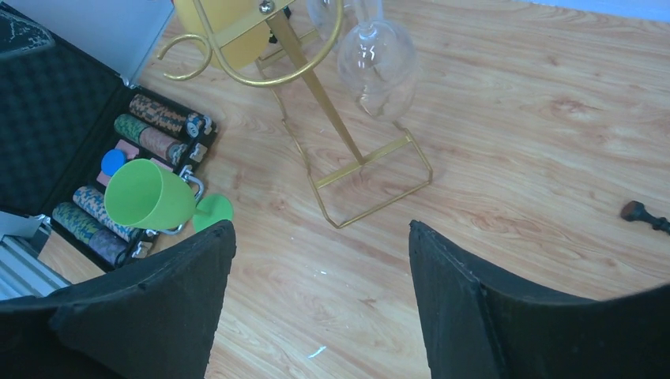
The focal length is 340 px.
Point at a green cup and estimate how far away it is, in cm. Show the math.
Pixel: (136, 208)
Edges: (110, 180), (187, 219)
Apparent size = sqrt((187 - 110)^2 + (219 - 180)^2) = 86 px
True size: about 10.3 cm
Depth = focal length * true size / apparent size = 340 * 10.3 / 86 = 40.7 cm
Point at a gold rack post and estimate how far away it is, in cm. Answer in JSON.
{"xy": [269, 15], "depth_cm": 19.7}
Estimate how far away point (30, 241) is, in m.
0.671
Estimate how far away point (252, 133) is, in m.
0.575
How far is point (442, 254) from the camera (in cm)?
10.0
